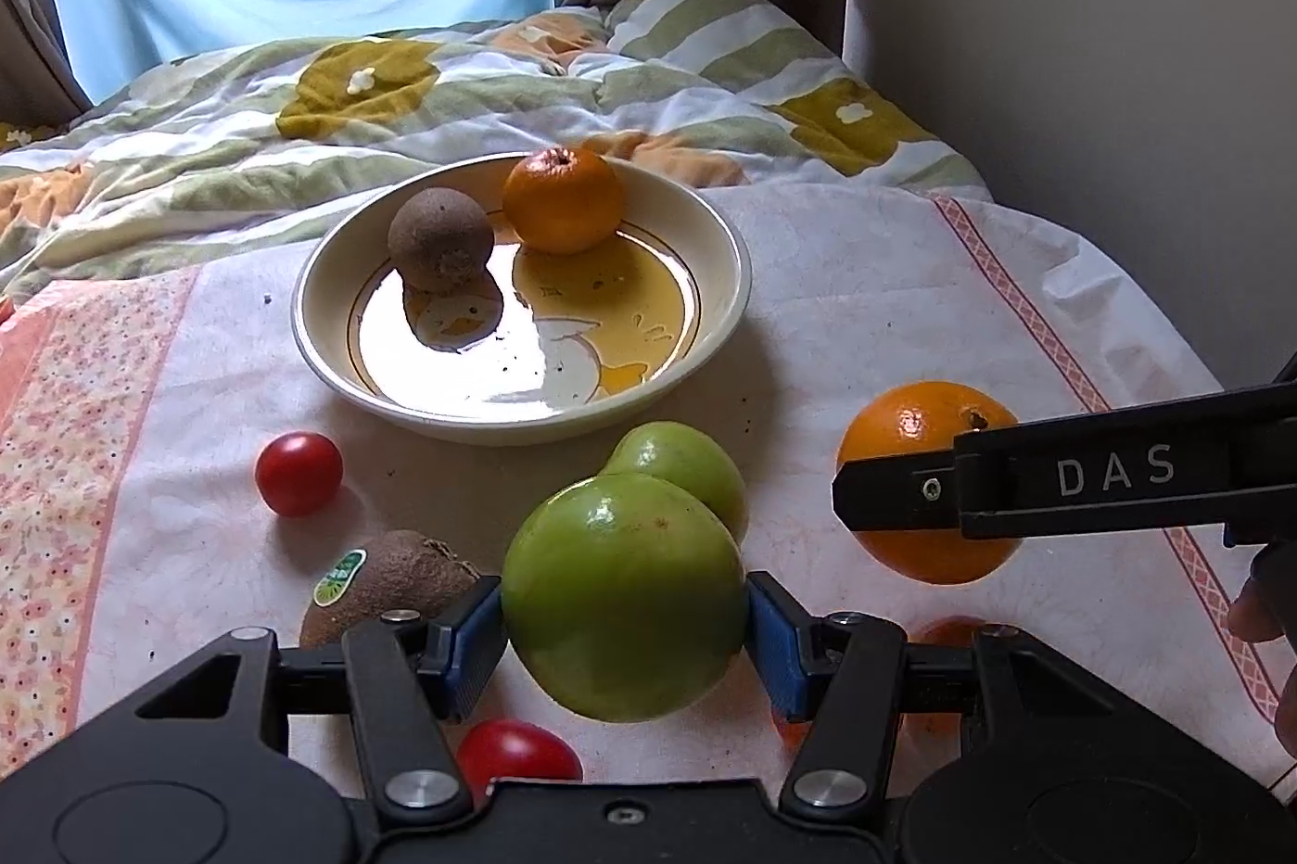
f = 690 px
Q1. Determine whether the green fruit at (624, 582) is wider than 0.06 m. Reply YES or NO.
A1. NO

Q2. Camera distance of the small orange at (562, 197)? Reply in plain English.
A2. Around 0.311 m.

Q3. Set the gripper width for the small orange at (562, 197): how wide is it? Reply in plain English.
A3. It's about 0.056 m across.

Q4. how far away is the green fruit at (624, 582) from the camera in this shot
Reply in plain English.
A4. 0.119 m.

